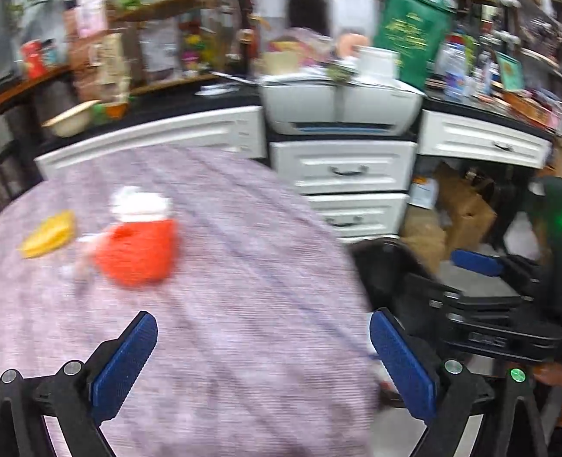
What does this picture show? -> It shows a cloth-covered table with a few crumpled, colourful items on it, in front of a cluttered counter with white drawers, with black and blue gripper parts in the foreground.
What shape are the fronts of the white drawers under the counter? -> Rectangular
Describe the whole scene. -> A table covered with a greyish-purple cloth has a few crumpled items on it, coloured yellow, white and orange-red. Behind it is a dark counter with white drawers, crowded with containers, bags and other household things. Black gripper parts with blue pads reach in from the bottom and right edges.
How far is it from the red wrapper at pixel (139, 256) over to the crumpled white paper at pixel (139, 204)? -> 10.5 cm
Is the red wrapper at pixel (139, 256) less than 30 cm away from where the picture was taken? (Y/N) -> Y
